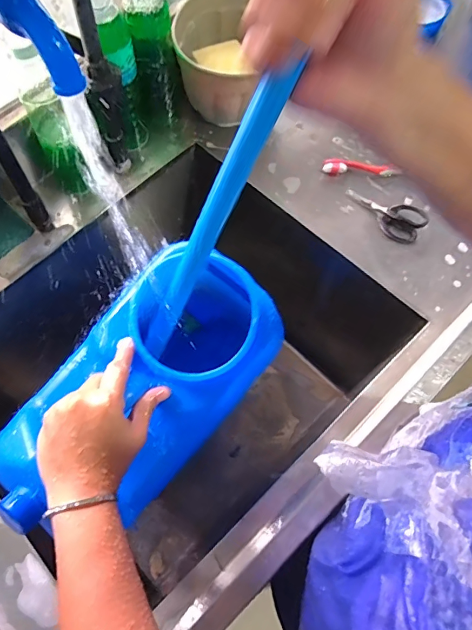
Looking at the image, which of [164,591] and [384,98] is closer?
[384,98]

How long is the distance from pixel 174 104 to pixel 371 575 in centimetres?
65.0

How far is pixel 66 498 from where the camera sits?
300 mm

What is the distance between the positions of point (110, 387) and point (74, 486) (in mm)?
81

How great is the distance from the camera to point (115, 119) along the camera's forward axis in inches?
22.72

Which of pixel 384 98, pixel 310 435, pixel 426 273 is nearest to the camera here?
pixel 384 98

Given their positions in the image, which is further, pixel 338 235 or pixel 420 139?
pixel 338 235

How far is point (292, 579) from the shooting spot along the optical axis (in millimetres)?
504

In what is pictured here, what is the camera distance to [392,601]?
23.8 centimetres

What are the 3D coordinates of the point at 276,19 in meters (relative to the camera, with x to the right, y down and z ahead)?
(0.019, -0.159, 0.244)

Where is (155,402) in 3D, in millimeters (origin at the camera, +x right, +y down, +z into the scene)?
(-75, 81, 369)

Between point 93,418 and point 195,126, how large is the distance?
1.710ft

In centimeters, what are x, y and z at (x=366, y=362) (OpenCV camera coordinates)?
(23.3, 9.2, 81.1)

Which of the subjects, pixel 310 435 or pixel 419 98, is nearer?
pixel 419 98

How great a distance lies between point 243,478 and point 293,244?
0.449m

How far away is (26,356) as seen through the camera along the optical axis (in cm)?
73.7

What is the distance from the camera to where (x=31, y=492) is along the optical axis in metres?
0.355

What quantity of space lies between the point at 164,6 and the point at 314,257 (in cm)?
44.2

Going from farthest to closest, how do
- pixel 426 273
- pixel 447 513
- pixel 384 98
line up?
pixel 426 273 > pixel 384 98 > pixel 447 513

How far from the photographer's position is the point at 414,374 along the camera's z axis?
0.525 metres

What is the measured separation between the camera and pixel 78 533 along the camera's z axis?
289 millimetres

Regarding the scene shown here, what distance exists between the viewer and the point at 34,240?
1.836 ft

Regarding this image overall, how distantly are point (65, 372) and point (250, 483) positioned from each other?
50.2 cm
